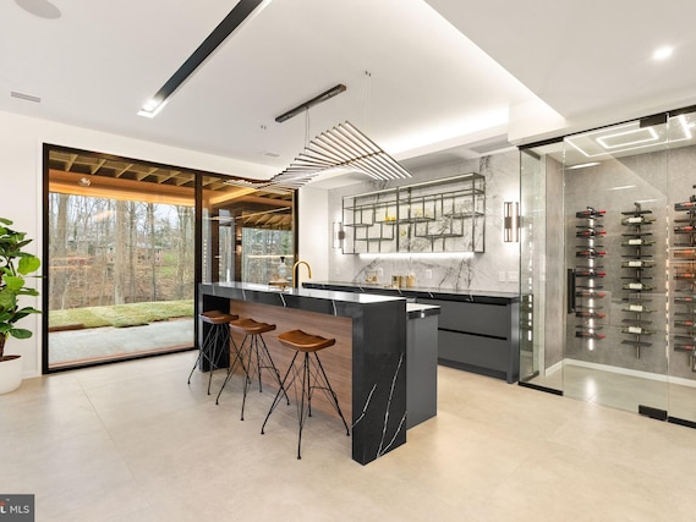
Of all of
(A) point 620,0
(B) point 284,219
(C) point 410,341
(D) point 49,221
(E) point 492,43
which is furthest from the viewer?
(B) point 284,219

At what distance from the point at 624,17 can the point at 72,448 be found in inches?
180

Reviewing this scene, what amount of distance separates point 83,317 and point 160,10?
4089 mm

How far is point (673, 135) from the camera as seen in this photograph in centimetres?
336

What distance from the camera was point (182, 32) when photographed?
8.86ft

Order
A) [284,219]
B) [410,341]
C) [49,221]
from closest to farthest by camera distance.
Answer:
[410,341], [49,221], [284,219]

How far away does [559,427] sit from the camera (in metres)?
3.12

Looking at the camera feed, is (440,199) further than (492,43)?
Yes

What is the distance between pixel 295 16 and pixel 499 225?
11.9 feet

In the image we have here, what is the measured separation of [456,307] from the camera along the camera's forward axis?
4671 mm

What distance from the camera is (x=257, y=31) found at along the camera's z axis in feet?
8.87

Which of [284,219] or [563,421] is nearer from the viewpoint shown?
[563,421]

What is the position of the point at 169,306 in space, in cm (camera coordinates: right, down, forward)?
(-272, 69, 560)

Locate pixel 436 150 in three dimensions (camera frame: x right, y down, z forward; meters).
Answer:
(1.17, -1.46, 4.96)

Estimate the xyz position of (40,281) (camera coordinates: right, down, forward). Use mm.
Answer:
(-3705, 250, 4404)

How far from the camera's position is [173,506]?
6.72ft

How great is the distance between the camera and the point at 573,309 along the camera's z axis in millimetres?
4078

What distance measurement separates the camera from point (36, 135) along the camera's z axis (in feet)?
14.4

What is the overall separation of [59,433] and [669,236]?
557 centimetres

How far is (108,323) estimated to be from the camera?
201 inches

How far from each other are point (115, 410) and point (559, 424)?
3.93 m

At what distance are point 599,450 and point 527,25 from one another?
2.93 metres
